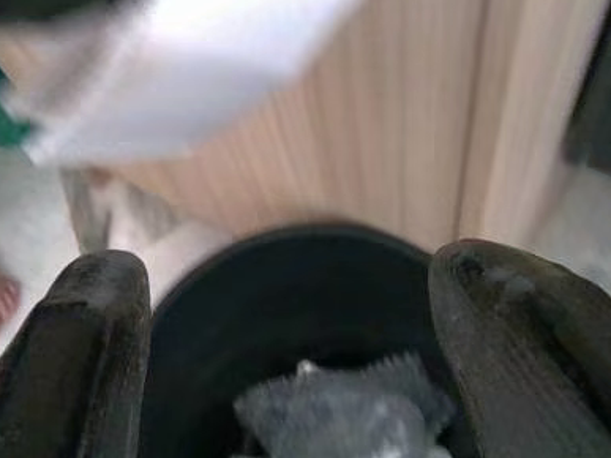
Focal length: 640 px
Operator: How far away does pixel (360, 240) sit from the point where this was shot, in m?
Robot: 0.466
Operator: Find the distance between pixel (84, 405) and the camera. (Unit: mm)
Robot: 59
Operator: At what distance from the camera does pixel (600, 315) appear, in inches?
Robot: 2.8
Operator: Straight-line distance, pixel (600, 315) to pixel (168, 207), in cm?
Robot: 85.0
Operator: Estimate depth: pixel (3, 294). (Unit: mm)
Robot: 839
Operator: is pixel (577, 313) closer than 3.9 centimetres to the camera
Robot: No
